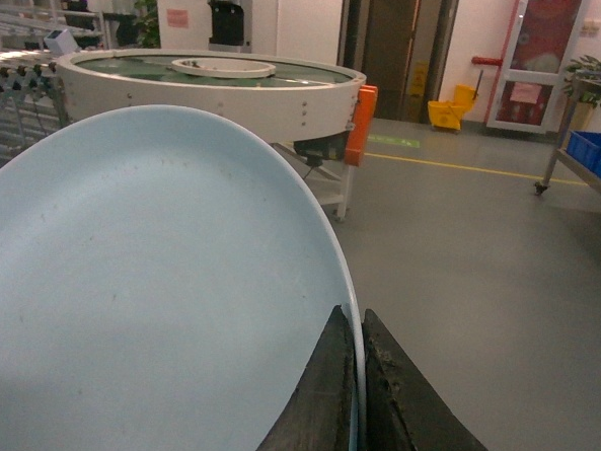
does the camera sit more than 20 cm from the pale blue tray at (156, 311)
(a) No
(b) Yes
(a) No
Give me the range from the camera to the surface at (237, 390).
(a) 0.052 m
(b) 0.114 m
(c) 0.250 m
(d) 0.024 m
(b) 0.114 m
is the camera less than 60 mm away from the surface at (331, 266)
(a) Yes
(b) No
(b) No
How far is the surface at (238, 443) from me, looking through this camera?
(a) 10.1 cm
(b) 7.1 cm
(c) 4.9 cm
(a) 10.1 cm
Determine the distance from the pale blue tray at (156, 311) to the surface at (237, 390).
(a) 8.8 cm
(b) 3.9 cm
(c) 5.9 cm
(b) 3.9 cm
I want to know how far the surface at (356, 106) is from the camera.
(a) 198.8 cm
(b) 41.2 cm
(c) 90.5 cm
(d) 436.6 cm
(a) 198.8 cm
